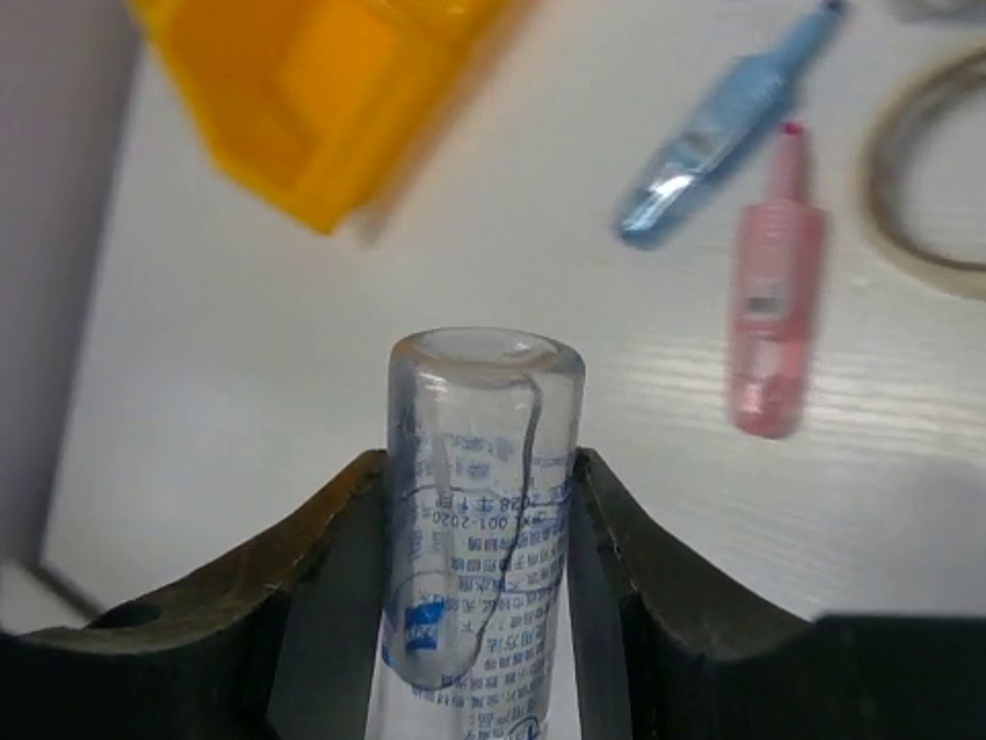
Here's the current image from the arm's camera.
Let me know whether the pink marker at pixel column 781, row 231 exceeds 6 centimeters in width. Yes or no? no
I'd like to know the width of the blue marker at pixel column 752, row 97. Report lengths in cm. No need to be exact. 3
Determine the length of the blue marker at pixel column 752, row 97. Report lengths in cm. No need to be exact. 12
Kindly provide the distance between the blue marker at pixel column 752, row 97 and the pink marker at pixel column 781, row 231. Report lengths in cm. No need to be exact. 5
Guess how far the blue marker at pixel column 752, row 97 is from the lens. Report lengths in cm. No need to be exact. 30
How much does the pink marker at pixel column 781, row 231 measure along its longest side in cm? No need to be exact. 12
